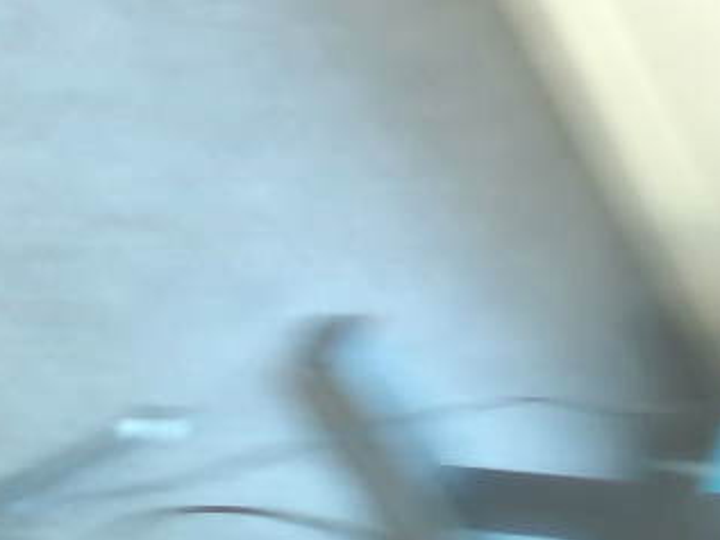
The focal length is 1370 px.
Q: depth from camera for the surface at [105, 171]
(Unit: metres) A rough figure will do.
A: 1.3
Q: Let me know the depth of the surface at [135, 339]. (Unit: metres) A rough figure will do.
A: 1.3
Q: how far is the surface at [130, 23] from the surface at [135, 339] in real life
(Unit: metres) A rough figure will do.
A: 0.3
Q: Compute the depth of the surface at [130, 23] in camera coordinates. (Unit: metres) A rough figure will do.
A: 1.3
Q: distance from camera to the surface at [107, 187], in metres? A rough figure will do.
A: 1.3
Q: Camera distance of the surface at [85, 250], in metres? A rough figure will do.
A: 1.3
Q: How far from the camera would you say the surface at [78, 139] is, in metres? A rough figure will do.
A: 1.3
